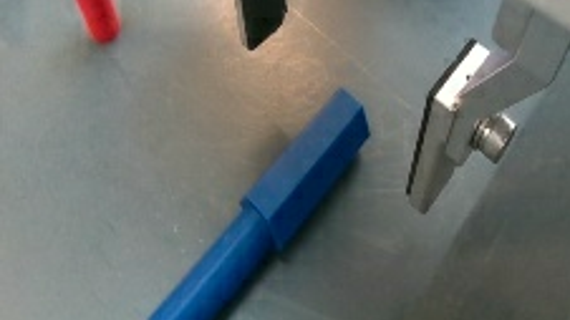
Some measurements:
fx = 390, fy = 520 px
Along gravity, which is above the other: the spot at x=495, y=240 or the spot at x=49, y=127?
The spot at x=495, y=240.
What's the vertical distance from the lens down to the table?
142 millimeters.
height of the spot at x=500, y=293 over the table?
30 millimeters.
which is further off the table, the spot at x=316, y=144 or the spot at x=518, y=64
The spot at x=518, y=64.
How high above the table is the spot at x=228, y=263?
15 millimeters.
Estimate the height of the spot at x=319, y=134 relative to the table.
20 millimeters.
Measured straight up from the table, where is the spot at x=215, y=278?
15 millimeters.
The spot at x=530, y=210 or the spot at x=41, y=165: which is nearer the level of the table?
The spot at x=41, y=165.
